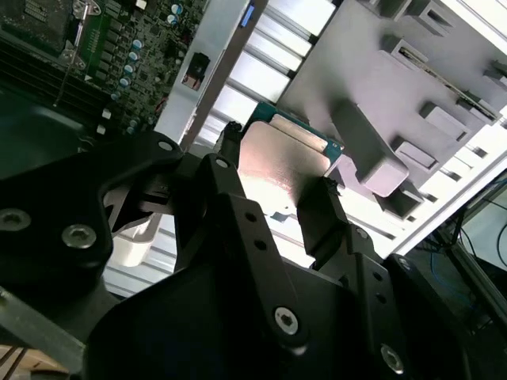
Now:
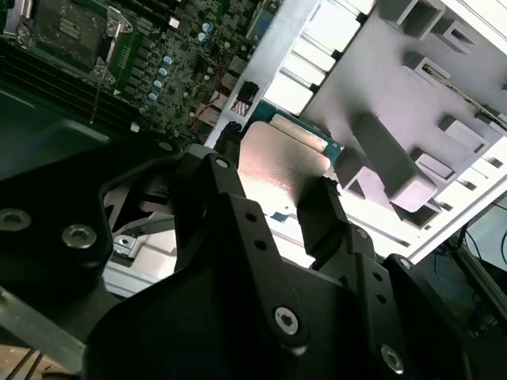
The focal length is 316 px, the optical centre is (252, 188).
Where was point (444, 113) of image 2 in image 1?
[424, 99]
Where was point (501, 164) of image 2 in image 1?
[485, 153]
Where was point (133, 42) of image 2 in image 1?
[102, 25]
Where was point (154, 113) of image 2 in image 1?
[127, 100]
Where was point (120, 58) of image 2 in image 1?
[90, 42]
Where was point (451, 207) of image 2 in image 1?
[435, 199]
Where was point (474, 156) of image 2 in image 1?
[456, 145]
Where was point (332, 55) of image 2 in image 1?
[308, 40]
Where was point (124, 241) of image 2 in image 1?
hidden
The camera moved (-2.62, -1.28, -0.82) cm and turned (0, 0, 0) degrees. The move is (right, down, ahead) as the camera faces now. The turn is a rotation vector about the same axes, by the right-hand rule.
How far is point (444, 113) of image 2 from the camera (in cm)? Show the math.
Match in image 1: (424, 99)
Lens distortion: small
With the camera's turn undone = (424, 99) rotated by (0, 0, 0) degrees = (424, 99)
Shift in x = 424 - 444 = -20 px
Pixels from centre = 424 - 252 = 172 px
Depth = (focal length * move right - pixels from centre * move ahead) / shift = (316 * (-2.62) - 172 * (-0.82)) / (-20) = (-827.92 - (-141.04)) / (-20) = -686.88 / (-20) = 34.3 cm
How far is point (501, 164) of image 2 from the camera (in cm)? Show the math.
Match in image 1: (485, 153)
Lens distortion: small
With the camera's turn undone = (485, 153) rotated by (0, 0, 0) degrees = (485, 153)
Shift in x = 485 - 501 = -16 px
Pixels from centre = 485 - 252 = 233 px
Depth = (focal length * move right - pixels from centre * move ahead) / shift = (316 * (-2.62) - 233 * (-0.82)) / (-16) = (-827.92 - (-191.06)) / (-16) = -636.86 / (-16) = 39.8 cm
